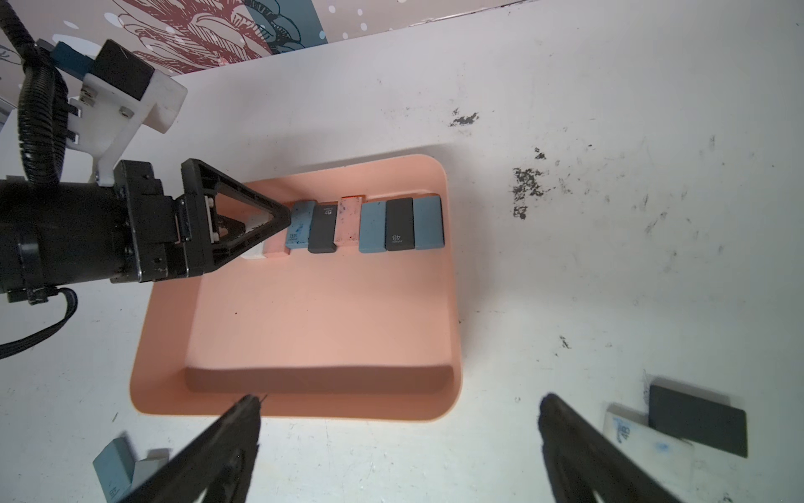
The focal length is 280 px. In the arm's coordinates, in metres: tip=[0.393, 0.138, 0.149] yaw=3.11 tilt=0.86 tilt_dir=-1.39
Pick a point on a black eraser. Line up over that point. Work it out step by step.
Black eraser: at (685, 416)
Spot straight below the gripper: (442, 386)
Offset right in the image: about 0.151 m
Offset up in the image: about -0.013 m
Image right, in the arm's axes = (cos(yaw), sin(yaw)) = (cos(3.11), sin(3.11)) = (-1.000, 0.032)
Image up, in the arm's axes = (-sin(yaw), cos(yaw)) = (-0.032, -1.000)
Move = offset right * image right + offset up * image up = 0.151 * (-1.000, 0.032) + (-0.013) * (-0.032, -1.000) = (-0.151, 0.018) m
Goal = tip + move = (0.393, 0.138) + (-0.151, 0.018) = (0.242, 0.156) m
Distance to move = sqrt((-0.151)^2 + 0.018^2) = 0.152 m
Lined up already (within 0.02 m)? 0.152 >= 0.02, so no
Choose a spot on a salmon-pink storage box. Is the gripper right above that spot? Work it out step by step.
Salmon-pink storage box: at (325, 332)
Spot straight below the gripper: (442, 386)
Offset right in the image: about -0.100 m
Offset up in the image: about 0.038 m
Image right, in the arm's axes = (cos(yaw), sin(yaw)) = (cos(3.11), sin(3.11)) = (-1.000, 0.032)
Image up, in the arm's axes = (-sin(yaw), cos(yaw)) = (-0.032, -1.000)
Move = offset right * image right + offset up * image up = -0.100 * (-1.000, 0.032) + 0.038 * (-0.032, -1.000) = (0.099, -0.041) m
Goal = tip + move = (0.393, 0.138) + (0.099, -0.041) = (0.492, 0.097) m
Distance to move = sqrt(0.099^2 + (-0.041)^2) = 0.107 m
Lined up (within 0.02 m)? 0.107 >= 0.02, so no
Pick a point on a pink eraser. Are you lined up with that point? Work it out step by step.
Pink eraser: at (347, 222)
Spot straight below the gripper: (442, 386)
Offset right in the image: about -0.081 m
Offset up in the image: about 0.130 m
Image right, in the arm's axes = (cos(yaw), sin(yaw)) = (cos(3.11), sin(3.11)) = (-1.000, 0.032)
Image up, in the arm's axes = (-sin(yaw), cos(yaw)) = (-0.032, -1.000)
Move = offset right * image right + offset up * image up = -0.081 * (-1.000, 0.032) + 0.130 * (-0.032, -1.000) = (0.077, -0.133) m
Goal = tip + move = (0.393, 0.138) + (0.077, -0.133) = (0.470, 0.005) m
Distance to move = sqrt(0.077^2 + (-0.133)^2) = 0.154 m
Lined up (within 0.02 m)? 0.154 >= 0.02, so no
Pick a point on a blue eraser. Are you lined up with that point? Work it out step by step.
Blue eraser: at (428, 224)
Spot straight below the gripper: (442, 386)
Offset right in the image: about -0.005 m
Offset up in the image: about 0.121 m
Image right, in the arm's axes = (cos(yaw), sin(yaw)) = (cos(3.11), sin(3.11)) = (-1.000, 0.032)
Image up, in the arm's axes = (-sin(yaw), cos(yaw)) = (-0.032, -1.000)
Move = offset right * image right + offset up * image up = -0.005 * (-1.000, 0.032) + 0.121 * (-0.032, -1.000) = (0.001, -0.121) m
Goal = tip + move = (0.393, 0.138) + (0.001, -0.121) = (0.394, 0.017) m
Distance to move = sqrt(0.001^2 + (-0.121)^2) = 0.121 m
Lined up (within 0.02 m)? 0.121 >= 0.02, so no
